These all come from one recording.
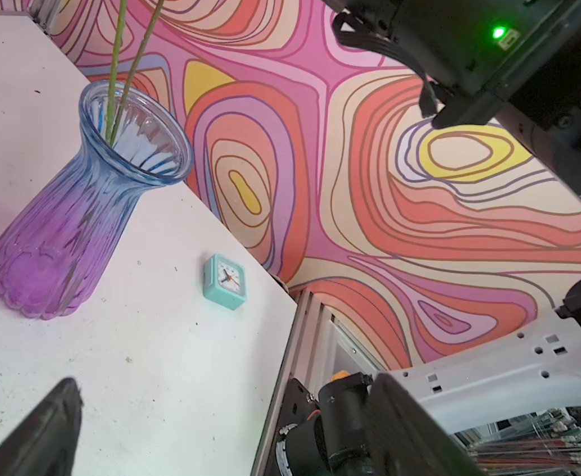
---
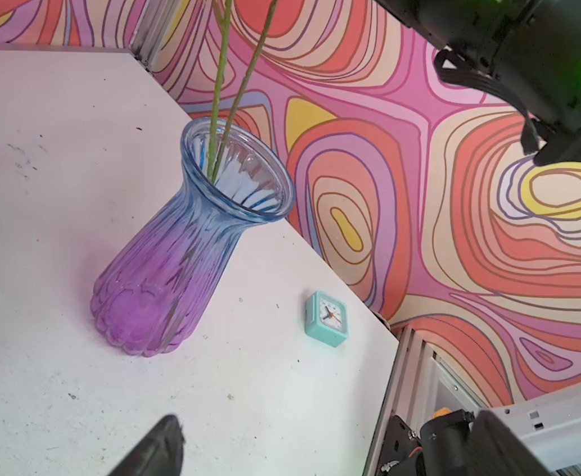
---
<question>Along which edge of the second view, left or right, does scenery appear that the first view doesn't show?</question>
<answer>Left.</answer>
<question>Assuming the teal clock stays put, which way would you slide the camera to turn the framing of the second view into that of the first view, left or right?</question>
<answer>Right.</answer>
